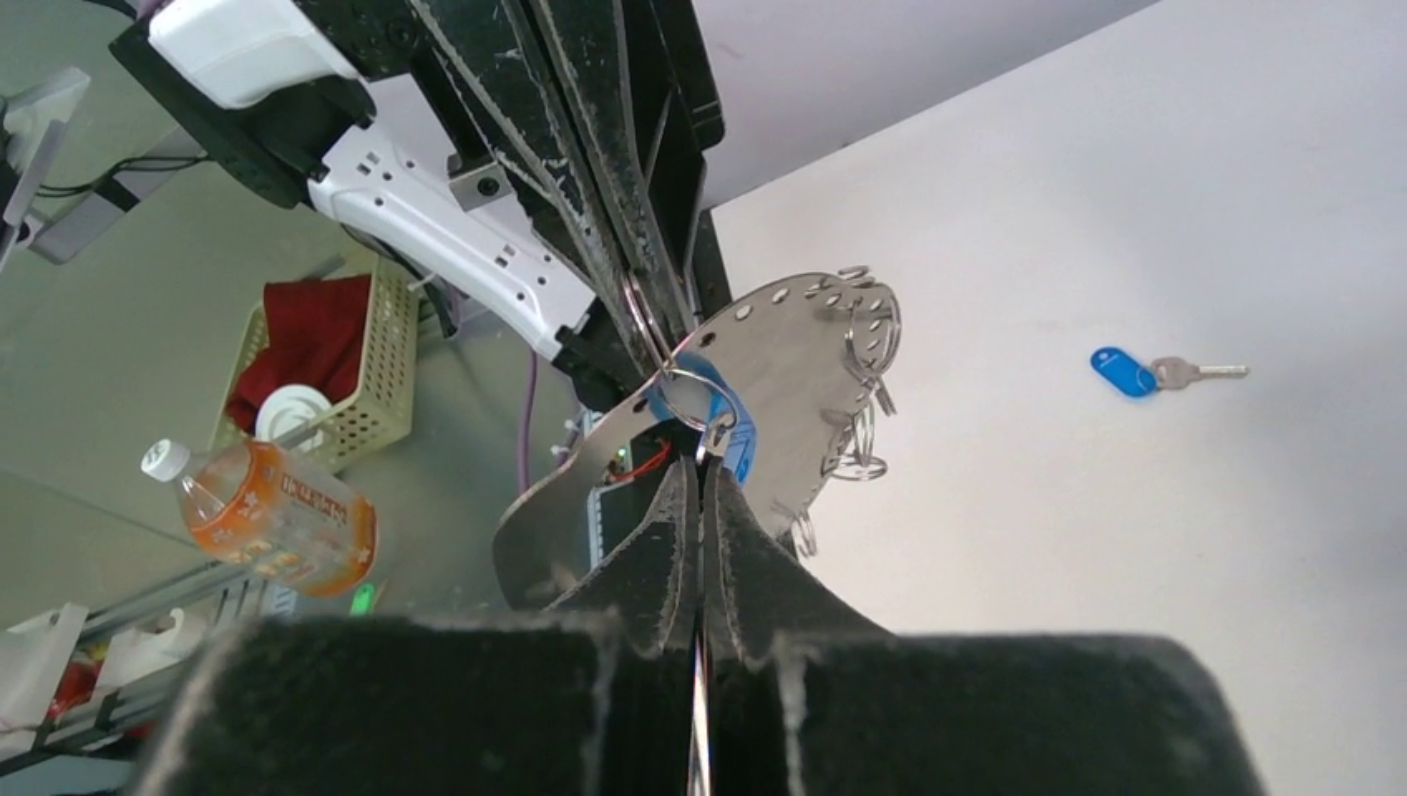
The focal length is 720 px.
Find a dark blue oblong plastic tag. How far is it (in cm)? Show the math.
Pixel: (1115, 365)
Endpoints: (1097, 351), (1151, 393)
Size in pixels = √((1151 - 1097)² + (393 - 351)²) = 68 px
Physical size ≈ 4.5 cm
Depth = focal length · physical size / size in pixels = 720 · 4.5 / 68 = 47.6 cm
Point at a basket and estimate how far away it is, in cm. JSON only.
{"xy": [364, 423], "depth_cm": 72.9}
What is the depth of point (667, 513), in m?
0.11
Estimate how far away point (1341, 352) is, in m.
0.44
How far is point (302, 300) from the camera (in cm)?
87.3
